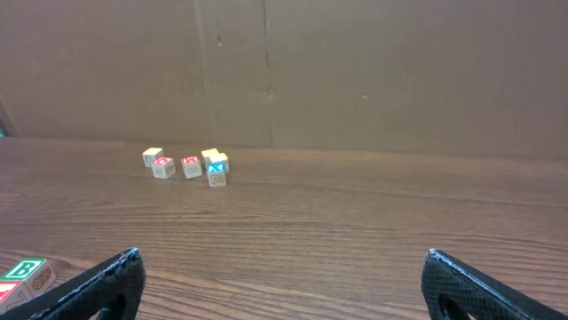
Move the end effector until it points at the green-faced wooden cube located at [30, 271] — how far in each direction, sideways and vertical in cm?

27.1 centimeters left; 16.7 centimeters down

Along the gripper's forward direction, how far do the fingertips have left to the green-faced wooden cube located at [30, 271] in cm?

15.5 centimeters

